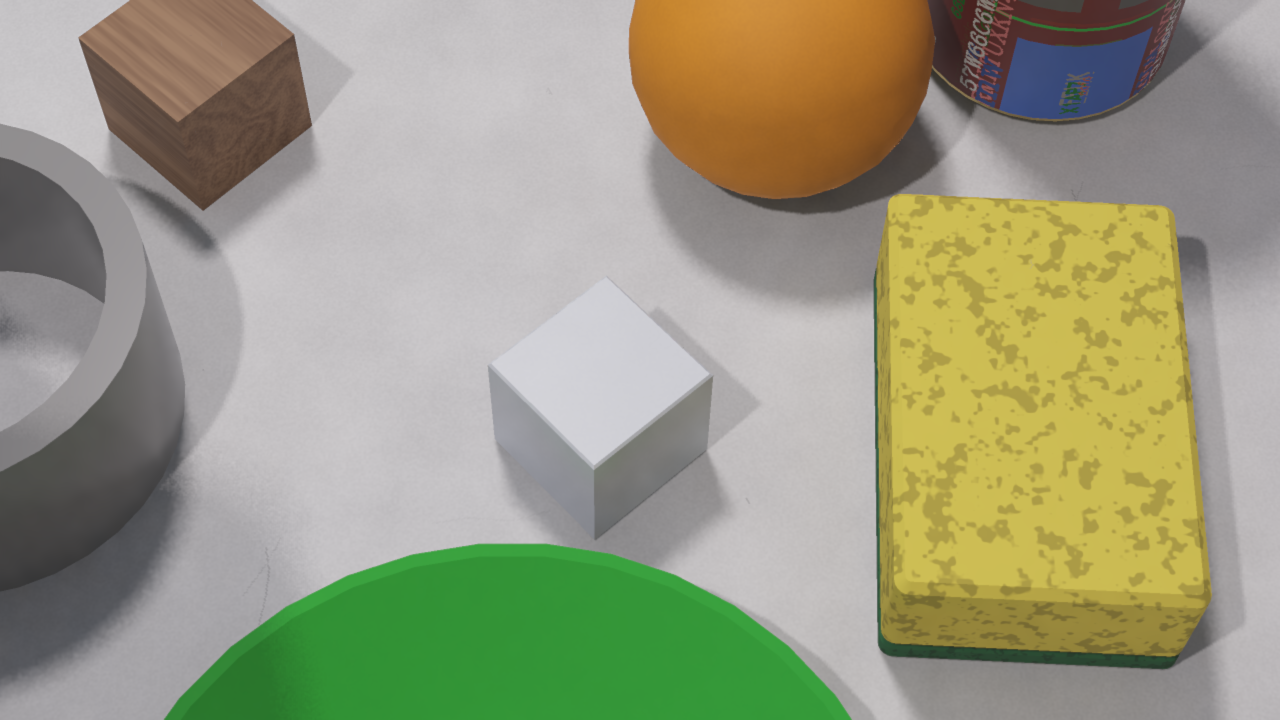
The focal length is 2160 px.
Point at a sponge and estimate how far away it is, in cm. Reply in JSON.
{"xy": [1034, 435], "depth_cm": 45.1}
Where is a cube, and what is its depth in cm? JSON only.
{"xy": [600, 406], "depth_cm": 45.4}
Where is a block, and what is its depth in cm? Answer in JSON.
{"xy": [198, 88], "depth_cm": 49.4}
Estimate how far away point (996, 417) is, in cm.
45.3
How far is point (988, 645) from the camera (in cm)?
45.4
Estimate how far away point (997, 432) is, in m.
0.451
